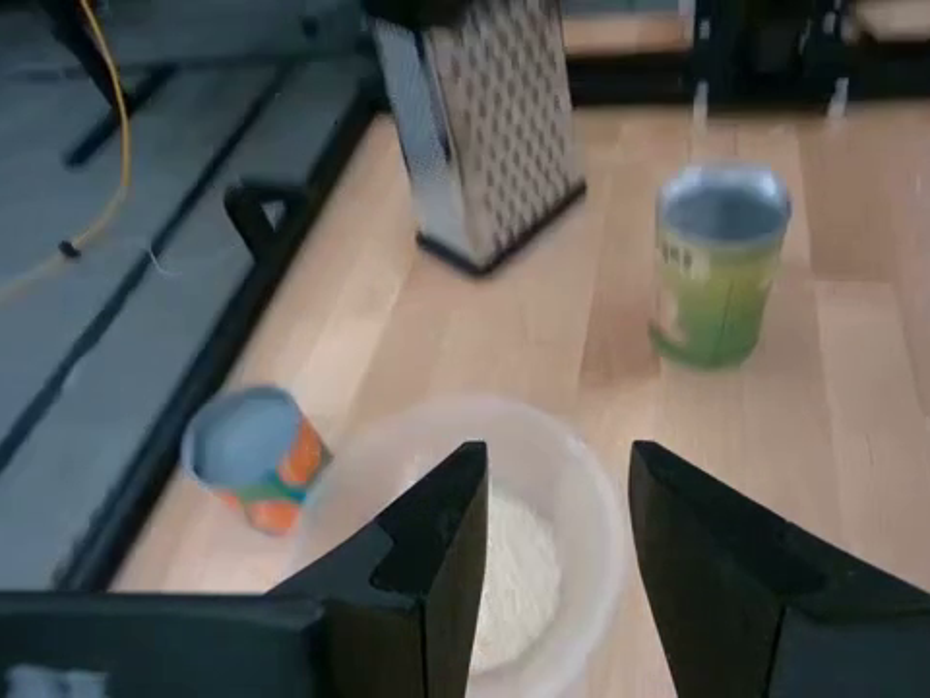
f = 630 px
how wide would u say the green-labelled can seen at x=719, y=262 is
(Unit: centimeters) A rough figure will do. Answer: I'd estimate 6 cm.
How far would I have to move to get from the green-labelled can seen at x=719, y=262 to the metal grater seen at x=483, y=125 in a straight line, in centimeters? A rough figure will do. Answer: My estimate is 17 cm.
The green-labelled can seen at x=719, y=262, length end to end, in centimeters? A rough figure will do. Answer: It's about 11 cm long.
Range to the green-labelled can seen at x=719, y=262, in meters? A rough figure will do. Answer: Roughly 0.31 m from the viewpoint.
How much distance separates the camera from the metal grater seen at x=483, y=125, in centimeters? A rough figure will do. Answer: Roughly 39 cm.
